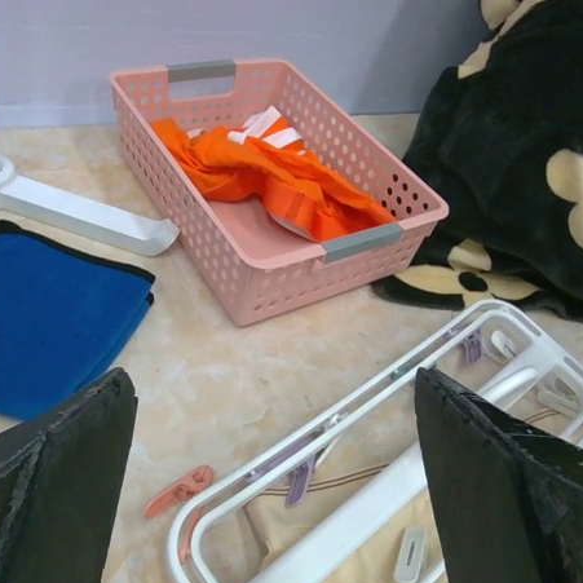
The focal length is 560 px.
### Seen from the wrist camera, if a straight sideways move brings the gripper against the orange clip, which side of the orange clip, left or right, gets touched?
right

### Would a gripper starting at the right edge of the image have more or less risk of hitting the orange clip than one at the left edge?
less

